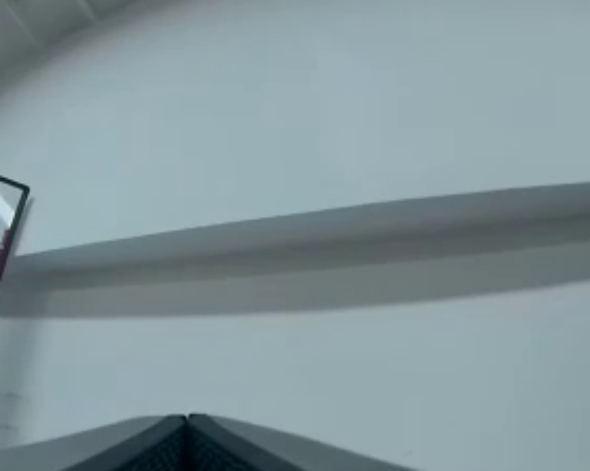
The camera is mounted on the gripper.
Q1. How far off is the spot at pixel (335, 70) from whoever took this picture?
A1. The depth is 836 mm.

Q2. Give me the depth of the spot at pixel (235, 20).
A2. Somewhere near 1077 mm.

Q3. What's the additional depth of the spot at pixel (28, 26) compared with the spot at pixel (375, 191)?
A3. The spot at pixel (28, 26) sits 686 mm further back.

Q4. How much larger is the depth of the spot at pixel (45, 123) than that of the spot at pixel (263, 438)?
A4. The spot at pixel (45, 123) is farther by 906 mm.

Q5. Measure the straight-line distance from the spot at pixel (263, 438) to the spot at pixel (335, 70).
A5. I'd say 907 mm.

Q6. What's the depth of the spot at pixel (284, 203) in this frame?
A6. Somewhere near 649 mm.

